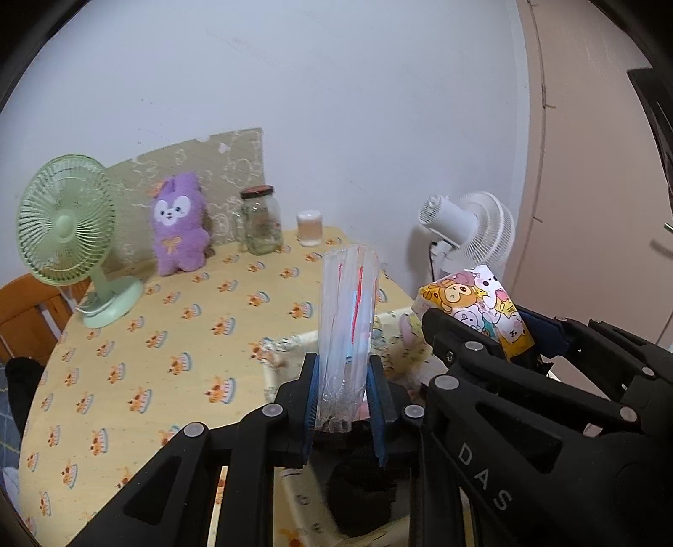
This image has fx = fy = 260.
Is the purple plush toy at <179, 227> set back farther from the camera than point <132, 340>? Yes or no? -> yes
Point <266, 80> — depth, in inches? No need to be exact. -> 17 in
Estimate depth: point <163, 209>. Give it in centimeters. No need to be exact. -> 45 cm
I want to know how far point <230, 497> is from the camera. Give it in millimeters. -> 40 mm
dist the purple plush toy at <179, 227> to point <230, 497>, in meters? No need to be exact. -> 0.55 m
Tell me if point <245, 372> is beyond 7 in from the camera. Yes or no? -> yes
